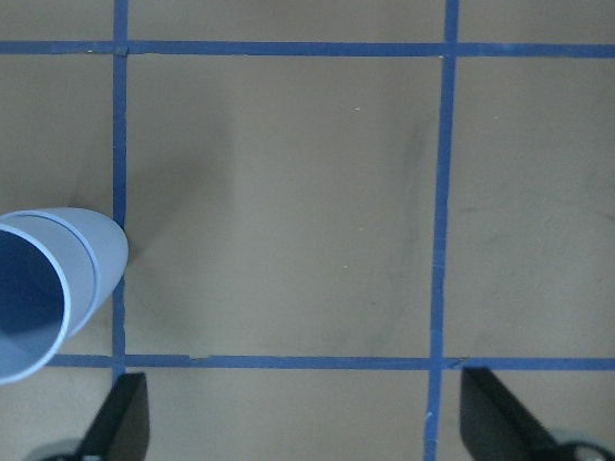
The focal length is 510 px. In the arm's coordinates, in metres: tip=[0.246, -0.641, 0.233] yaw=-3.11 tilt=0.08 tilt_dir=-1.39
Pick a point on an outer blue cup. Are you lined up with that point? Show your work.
Outer blue cup: at (2, 288)
Where the gripper would land: (283, 267)
Gap right in the image ≈ -0.180 m
Gap up in the image ≈ 0.000 m
Image right, in the arm's axes = (cos(yaw), sin(yaw)) = (cos(-3.11), sin(-3.11)) = (-1.000, -0.032)
Image up, in the arm's axes = (-sin(yaw), cos(yaw)) = (0.032, -1.000)
Move = gap right · image right + gap up · image up = -0.180 · (-1.000, -0.032) + 0.000 · (0.032, -1.000) = (0.180, 0.006) m
Target = tip + move = (0.246, -0.641) + (0.180, 0.006) = (0.426, -0.635) m
Length of the move = √(0.180² + 0.006²) = 0.180 m
Lined up (within 0.02 m)? 0.180 ≥ 0.02, so no
